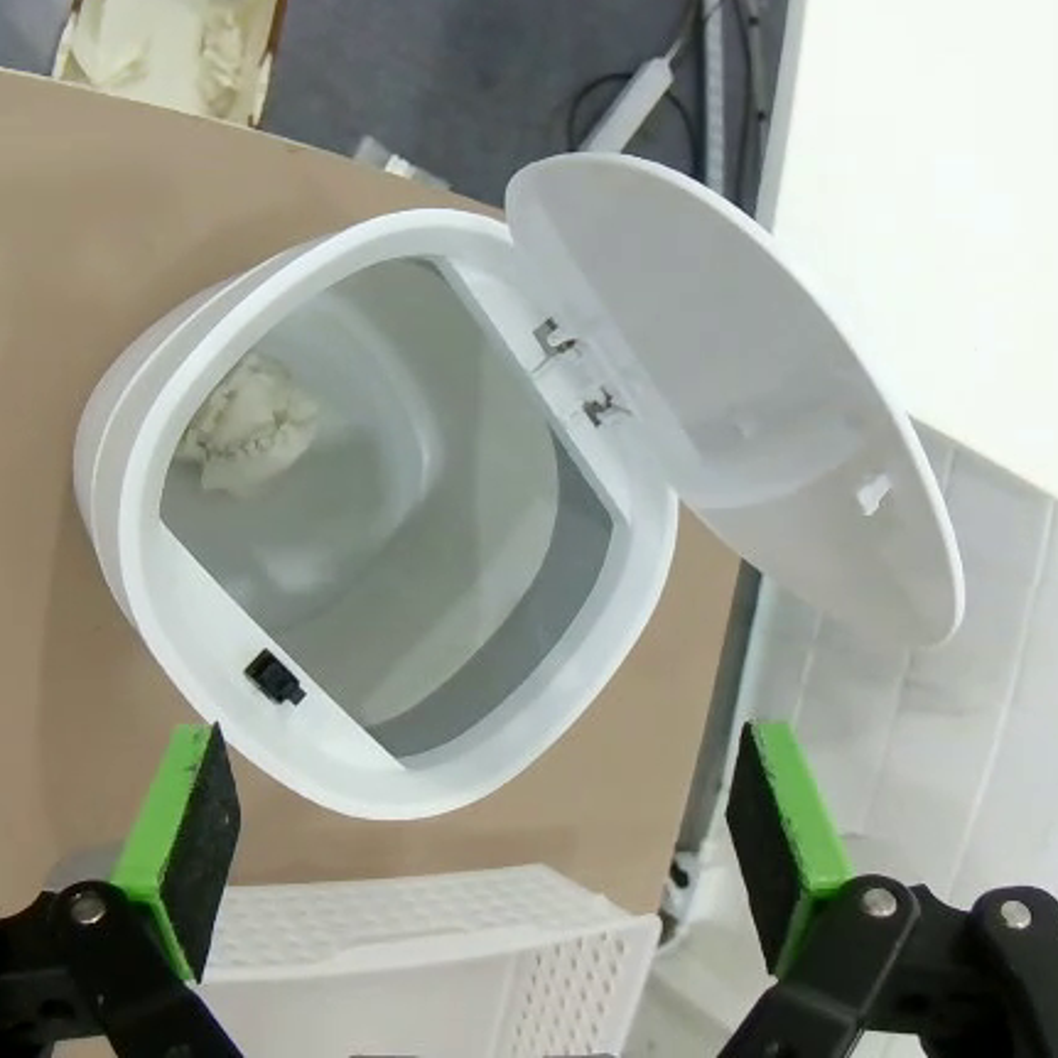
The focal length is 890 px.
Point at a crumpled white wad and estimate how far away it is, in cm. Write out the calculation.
Location: (263, 428)
Endpoints: (202, 481), (294, 383)
Size in the image = sqrt((294 - 202)^2 + (481 - 383)^2) = 134 px
True size ≈ 4.8 cm
Distance = focal length * true size / size in the image = 890 * 4.8 / 134 = 31.9 cm
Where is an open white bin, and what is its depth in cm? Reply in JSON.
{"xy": [369, 556], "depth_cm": 33.8}
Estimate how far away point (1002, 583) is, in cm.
123.5
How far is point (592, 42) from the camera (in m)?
1.39
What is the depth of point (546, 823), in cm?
39.7
